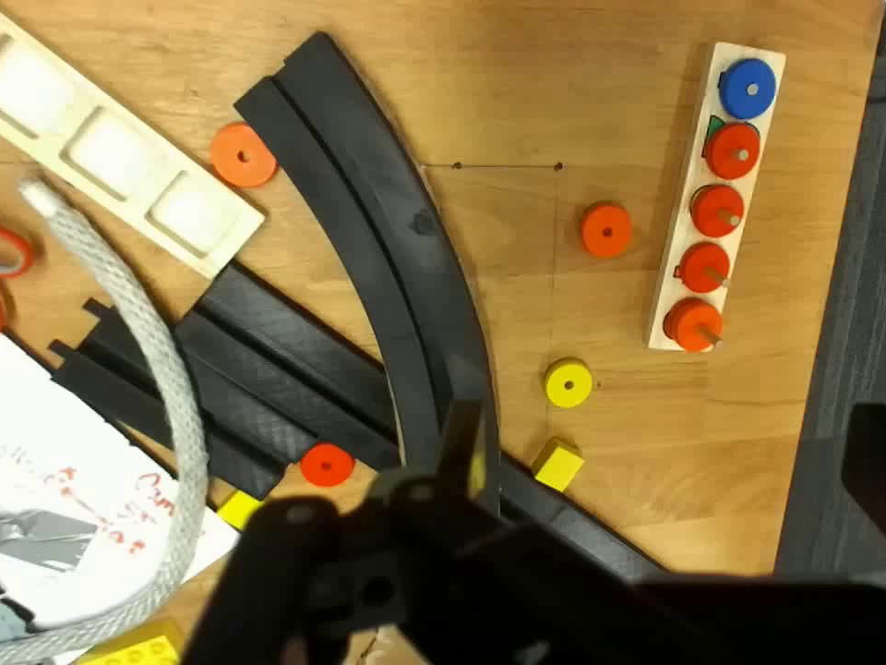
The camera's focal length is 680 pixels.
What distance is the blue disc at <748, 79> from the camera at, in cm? 43.9
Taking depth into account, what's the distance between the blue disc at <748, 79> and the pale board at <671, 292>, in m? 0.152
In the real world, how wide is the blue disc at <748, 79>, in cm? 3.7
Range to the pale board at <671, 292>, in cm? 50.1
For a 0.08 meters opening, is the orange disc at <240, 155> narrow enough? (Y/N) Y
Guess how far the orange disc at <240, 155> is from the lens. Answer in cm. 40.5
